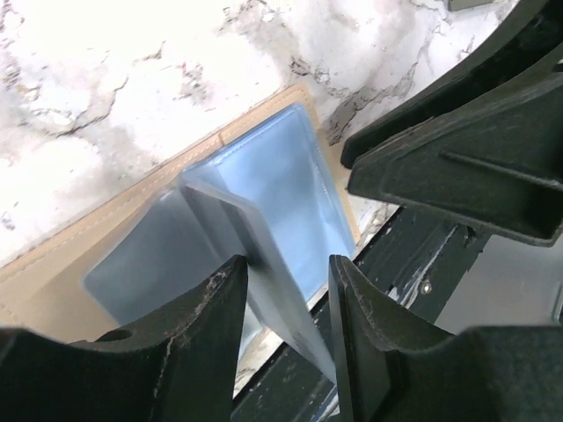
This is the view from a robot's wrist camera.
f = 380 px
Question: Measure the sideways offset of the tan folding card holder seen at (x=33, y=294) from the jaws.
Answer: Approximately 87 millimeters to the left.

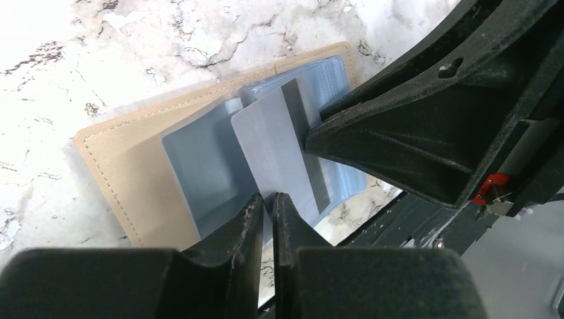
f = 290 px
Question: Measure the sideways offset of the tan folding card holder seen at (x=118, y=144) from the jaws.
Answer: Approximately 67 millimeters to the left.

